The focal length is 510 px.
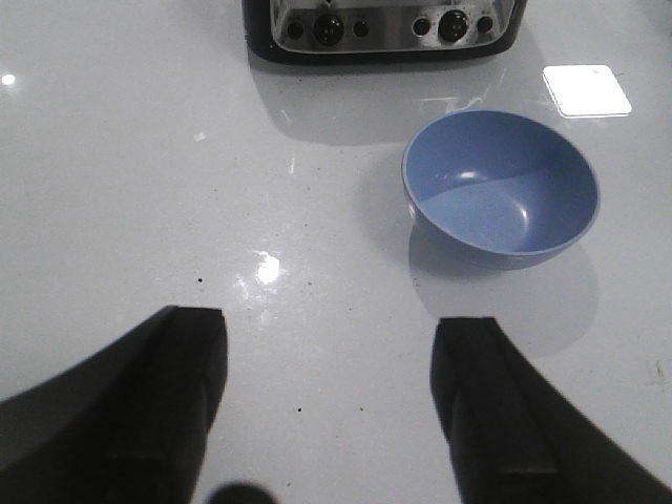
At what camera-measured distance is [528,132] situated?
1.307ft

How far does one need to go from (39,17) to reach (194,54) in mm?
182

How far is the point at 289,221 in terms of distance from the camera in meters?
0.400

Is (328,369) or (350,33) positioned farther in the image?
(350,33)

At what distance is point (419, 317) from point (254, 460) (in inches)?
5.47

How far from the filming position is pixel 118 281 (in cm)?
36.5

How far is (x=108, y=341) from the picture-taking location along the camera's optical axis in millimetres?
338

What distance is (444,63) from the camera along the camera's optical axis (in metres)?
0.522

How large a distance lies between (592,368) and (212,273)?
264 mm

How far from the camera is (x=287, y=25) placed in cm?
46.7

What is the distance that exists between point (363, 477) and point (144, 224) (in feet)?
0.785

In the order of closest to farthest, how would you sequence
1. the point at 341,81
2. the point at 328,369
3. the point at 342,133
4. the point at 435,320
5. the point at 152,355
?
the point at 152,355 → the point at 328,369 → the point at 435,320 → the point at 342,133 → the point at 341,81

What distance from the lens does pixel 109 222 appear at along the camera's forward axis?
0.395 metres

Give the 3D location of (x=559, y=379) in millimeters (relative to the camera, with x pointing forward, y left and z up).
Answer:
(332, -142, -97)

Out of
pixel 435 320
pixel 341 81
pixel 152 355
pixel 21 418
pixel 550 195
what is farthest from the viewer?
pixel 341 81

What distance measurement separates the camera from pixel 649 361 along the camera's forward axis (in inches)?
13.44

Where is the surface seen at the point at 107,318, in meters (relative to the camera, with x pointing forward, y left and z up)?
(0.348, 0.154, -0.060)

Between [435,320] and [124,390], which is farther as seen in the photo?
[435,320]

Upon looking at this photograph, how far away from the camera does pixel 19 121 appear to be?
457 millimetres

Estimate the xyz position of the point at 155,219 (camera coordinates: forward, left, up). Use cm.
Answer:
(39.7, 13.9, 0.7)

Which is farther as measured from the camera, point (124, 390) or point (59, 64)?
point (59, 64)

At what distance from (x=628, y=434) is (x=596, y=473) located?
0.973 ft

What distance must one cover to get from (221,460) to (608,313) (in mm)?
274
